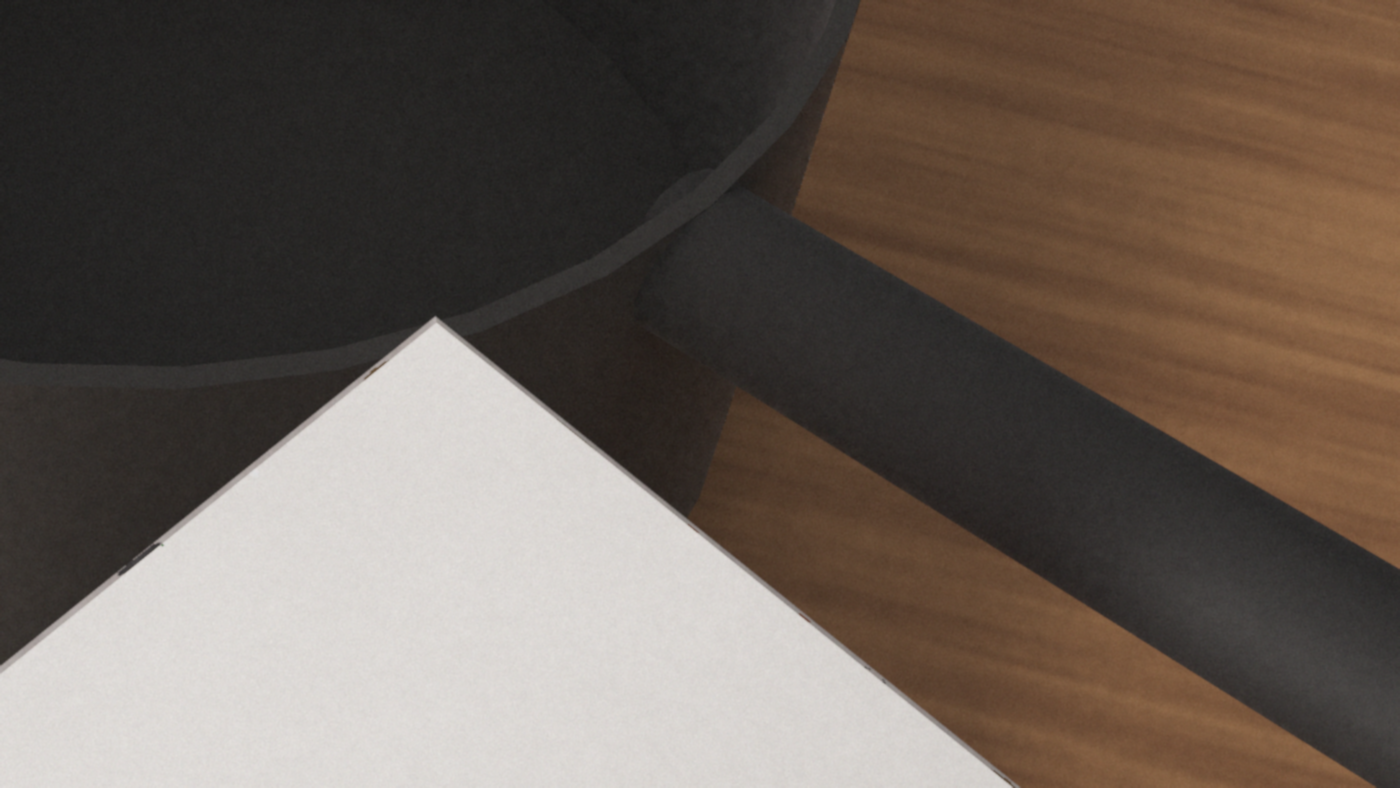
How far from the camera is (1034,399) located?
0.908 feet

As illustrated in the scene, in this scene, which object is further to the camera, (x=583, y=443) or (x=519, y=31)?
(x=519, y=31)

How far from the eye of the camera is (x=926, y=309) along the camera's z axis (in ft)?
0.941

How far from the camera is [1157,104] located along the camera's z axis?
1.567ft

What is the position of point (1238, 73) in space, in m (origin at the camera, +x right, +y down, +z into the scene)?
(0.108, -0.064, 0.486)

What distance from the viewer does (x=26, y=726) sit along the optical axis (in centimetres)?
14.7

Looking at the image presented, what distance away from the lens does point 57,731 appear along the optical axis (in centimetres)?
14.7

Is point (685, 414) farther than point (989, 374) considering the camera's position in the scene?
Yes

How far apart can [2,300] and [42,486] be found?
0.427 ft

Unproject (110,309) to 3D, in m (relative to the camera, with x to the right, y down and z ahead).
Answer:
(-0.099, -0.014, 0.410)

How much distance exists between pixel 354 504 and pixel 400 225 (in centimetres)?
27.4

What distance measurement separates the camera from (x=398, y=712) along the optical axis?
0.151 m

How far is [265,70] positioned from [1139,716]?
0.194 meters

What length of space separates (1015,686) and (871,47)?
0.460 feet

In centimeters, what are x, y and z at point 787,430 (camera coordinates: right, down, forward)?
(1.5, 0.6, 42.1)

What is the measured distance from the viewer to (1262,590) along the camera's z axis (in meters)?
0.261

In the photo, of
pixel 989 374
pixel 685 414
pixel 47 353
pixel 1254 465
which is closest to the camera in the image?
pixel 989 374

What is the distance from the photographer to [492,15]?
1.510 feet

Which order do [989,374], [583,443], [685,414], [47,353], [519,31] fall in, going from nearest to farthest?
[583,443] < [989,374] < [685,414] < [47,353] < [519,31]

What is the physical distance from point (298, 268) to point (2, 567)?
12.5 centimetres

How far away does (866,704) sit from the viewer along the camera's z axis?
15.6cm

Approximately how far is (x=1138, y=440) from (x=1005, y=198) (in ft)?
0.625

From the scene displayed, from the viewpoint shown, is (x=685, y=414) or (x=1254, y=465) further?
(x=1254, y=465)
